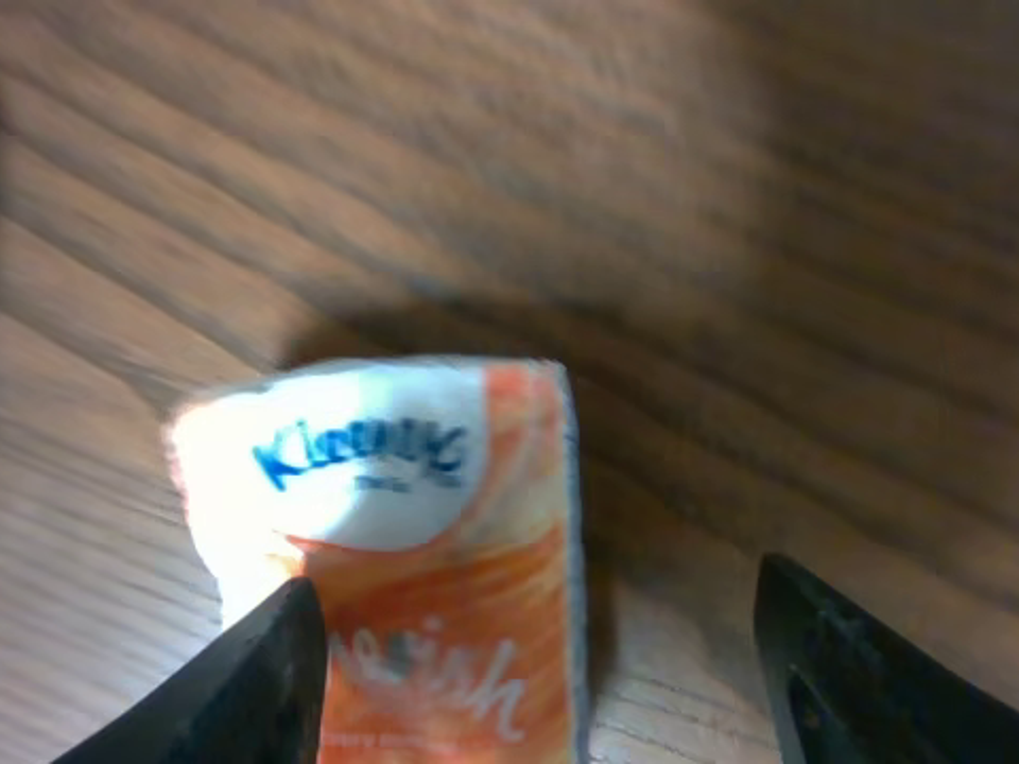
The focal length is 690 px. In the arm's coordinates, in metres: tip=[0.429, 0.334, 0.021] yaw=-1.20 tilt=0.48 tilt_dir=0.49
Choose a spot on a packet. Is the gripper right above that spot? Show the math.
Packet: at (374, 474)
Spot straight below the gripper: (521, 631)
Gap right in the picture: about -0.019 m
Gap up in the picture: about 0.022 m
Picture right, in the arm's axes = (cos(yaw), sin(yaw)) = (cos(-1.20), sin(-1.20)) = (0.362, -0.932)
Picture up, in the arm's axes = (-sin(yaw), cos(yaw)) = (0.932, 0.362)
Move = gap right * picture right + gap up * picture up = -0.019 * (0.362, -0.932) + 0.022 * (0.932, 0.362) = (0.014, 0.026) m
New position = tip + move = (0.429, 0.334) + (0.014, 0.026) = (0.443, 0.360) m
Distance to move = sqrt(0.014^2 + 0.026^2) = 0.030 m
Lined up (within 0.02 m)? 0.030 >= 0.02, so no
